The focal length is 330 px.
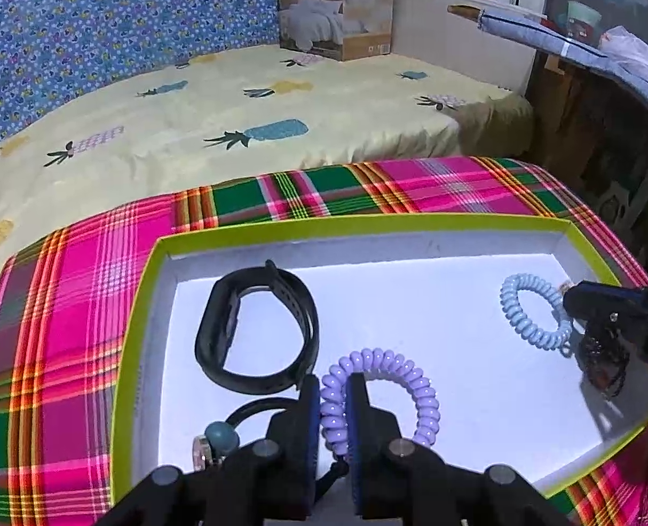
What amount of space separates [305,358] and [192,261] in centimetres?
8.4

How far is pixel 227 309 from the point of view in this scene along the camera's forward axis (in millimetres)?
148

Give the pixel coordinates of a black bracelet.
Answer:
(602, 360)

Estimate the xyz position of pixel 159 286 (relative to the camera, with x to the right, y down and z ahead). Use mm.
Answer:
(-84, 10, 153)

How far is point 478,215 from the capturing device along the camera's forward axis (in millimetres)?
184

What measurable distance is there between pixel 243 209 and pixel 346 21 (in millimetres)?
1143

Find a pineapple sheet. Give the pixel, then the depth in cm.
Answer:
(174, 120), 59.2 cm

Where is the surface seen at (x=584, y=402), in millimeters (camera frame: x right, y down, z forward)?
(146, 73, 127)

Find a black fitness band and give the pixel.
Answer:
(249,333)

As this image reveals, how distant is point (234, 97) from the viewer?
2.237ft

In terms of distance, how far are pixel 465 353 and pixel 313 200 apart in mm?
147

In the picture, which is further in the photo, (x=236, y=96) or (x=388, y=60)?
(x=388, y=60)

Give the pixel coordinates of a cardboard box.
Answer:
(336,2)

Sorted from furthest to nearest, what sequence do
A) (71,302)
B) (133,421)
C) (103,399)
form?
(71,302), (103,399), (133,421)

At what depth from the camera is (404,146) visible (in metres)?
0.535

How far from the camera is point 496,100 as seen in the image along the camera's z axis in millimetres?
790

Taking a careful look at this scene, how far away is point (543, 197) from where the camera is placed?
0.272 metres

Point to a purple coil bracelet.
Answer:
[416,387]

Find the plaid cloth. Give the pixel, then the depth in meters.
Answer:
[62,317], 0.155 meters

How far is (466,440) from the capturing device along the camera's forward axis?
11.8 cm

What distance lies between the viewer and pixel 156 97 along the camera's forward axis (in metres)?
0.740

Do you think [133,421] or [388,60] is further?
[388,60]

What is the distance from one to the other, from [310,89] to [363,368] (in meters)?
0.752
